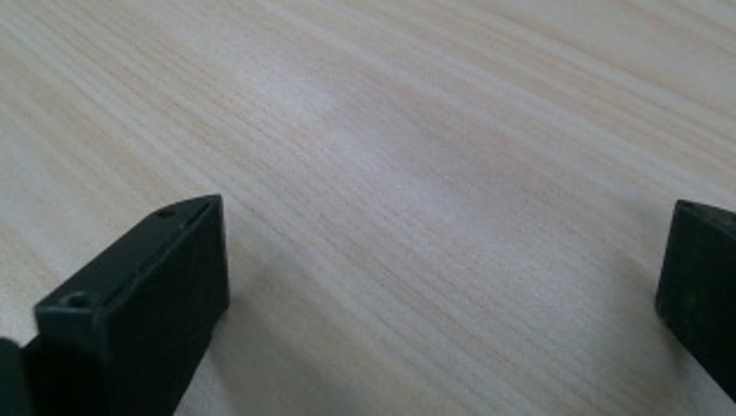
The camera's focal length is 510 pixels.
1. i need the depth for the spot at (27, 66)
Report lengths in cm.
13 cm
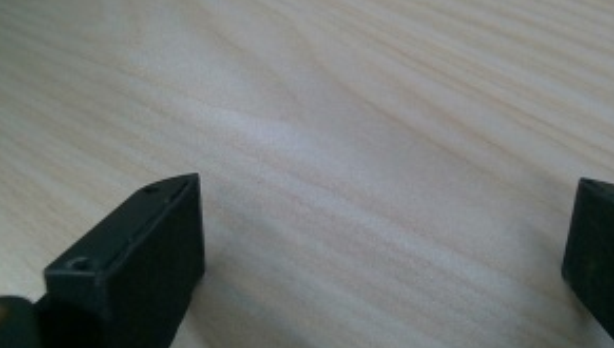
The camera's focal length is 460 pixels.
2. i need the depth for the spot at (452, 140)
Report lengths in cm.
12 cm
